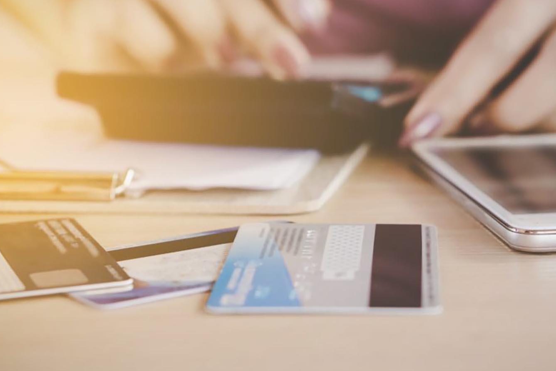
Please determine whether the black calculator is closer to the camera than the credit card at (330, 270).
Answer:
no
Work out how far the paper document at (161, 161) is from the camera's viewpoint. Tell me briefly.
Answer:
Around 11.1 inches.
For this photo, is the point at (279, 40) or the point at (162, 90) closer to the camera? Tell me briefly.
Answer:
The point at (162, 90), I think.
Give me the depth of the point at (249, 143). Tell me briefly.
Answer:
Its depth is about 11.6 inches.
